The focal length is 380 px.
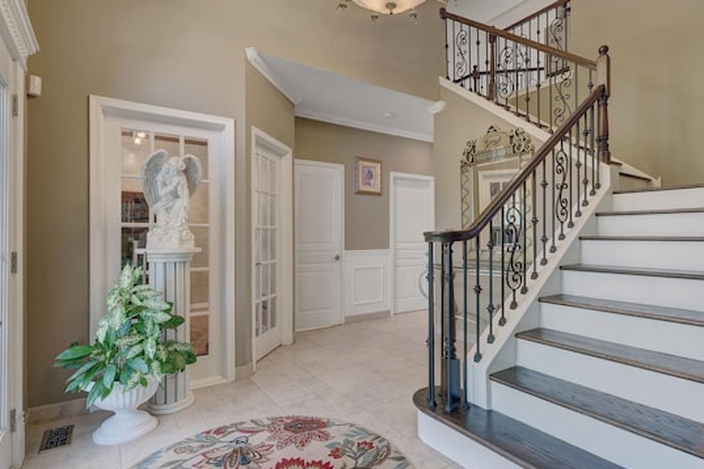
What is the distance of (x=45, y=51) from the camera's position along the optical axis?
8.47ft

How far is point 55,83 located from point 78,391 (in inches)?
78.5

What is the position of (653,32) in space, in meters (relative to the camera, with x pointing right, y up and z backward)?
(2.85, 1.91, -3.42)

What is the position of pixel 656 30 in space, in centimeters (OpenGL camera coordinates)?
(285, 191, -340)

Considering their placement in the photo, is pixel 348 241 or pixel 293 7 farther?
pixel 348 241

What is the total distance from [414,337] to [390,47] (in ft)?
10.6

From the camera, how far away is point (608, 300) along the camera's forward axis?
7.05ft

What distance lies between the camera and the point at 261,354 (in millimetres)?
3770

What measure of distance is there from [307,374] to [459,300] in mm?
1890

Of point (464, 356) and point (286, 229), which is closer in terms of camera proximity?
point (464, 356)

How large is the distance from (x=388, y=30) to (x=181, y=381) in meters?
3.79

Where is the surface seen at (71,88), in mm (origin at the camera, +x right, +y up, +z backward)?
(-1848, 969, -2645)

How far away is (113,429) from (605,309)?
2.86 m

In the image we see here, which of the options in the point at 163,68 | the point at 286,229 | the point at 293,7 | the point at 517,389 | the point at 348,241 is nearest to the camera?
the point at 517,389

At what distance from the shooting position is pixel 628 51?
3.62 meters

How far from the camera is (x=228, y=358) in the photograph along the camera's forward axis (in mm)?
3166

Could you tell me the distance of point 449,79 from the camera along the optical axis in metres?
4.41

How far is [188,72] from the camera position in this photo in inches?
117

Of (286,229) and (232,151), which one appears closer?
(232,151)

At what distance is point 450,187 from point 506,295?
5.44ft

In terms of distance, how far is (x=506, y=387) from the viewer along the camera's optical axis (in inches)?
76.6

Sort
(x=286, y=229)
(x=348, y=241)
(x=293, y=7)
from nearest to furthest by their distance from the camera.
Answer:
(x=293, y=7), (x=286, y=229), (x=348, y=241)

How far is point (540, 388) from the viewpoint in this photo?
186 centimetres
